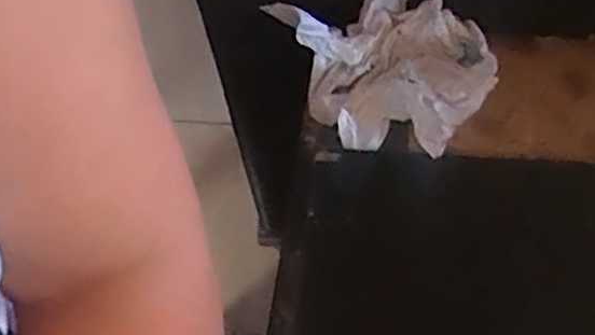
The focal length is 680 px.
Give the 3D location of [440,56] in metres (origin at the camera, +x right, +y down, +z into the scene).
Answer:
(0.149, -0.116, 0.712)

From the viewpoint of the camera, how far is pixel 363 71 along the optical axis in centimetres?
71.7

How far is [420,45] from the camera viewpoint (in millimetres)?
714

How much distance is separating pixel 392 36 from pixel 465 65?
83 mm

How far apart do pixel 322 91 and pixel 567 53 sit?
265mm

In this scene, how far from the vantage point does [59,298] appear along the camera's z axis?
308 mm

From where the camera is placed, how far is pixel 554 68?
2.351 feet

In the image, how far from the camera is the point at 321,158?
0.657 metres

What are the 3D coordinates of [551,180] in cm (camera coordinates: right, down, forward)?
(23.8, 1.2, 63.9)

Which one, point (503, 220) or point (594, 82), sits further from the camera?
point (594, 82)

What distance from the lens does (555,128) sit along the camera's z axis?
0.673 meters

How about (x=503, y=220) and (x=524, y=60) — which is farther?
(x=524, y=60)

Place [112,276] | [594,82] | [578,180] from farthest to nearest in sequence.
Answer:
[594,82]
[578,180]
[112,276]

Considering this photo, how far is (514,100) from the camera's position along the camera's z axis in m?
0.695

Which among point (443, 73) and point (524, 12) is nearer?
point (443, 73)

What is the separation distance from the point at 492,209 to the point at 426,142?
8.8cm

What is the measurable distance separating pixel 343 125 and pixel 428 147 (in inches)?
3.35

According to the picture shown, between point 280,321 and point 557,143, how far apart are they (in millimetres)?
315

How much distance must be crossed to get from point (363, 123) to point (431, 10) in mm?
145

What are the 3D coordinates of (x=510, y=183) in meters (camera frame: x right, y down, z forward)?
(0.202, 0.015, 0.646)

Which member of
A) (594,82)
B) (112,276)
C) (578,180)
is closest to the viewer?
(112,276)

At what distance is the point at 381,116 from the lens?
0.661 metres

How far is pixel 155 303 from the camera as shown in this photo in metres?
0.303
